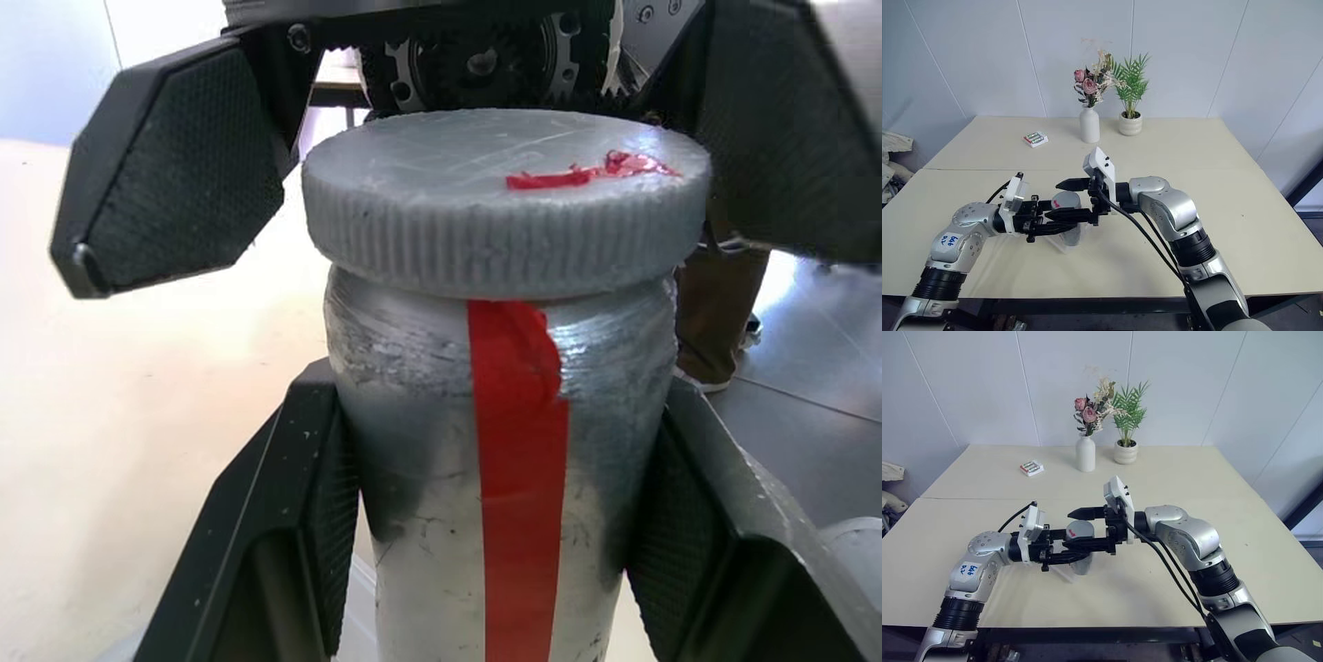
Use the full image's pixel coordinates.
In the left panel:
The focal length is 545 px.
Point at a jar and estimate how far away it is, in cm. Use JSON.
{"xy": [504, 453], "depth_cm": 6.1}
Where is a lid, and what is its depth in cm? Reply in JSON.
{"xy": [504, 202], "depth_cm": 5.2}
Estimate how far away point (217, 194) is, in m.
0.073
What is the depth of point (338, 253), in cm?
6.0
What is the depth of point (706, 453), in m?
0.063
